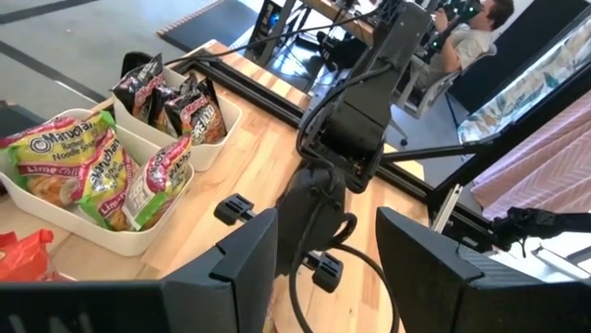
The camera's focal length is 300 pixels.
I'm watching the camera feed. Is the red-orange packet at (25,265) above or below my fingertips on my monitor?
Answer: below
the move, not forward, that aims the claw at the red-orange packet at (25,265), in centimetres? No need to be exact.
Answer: left 23 cm; down 10 cm
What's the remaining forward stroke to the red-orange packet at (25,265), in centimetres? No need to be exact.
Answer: 10 cm
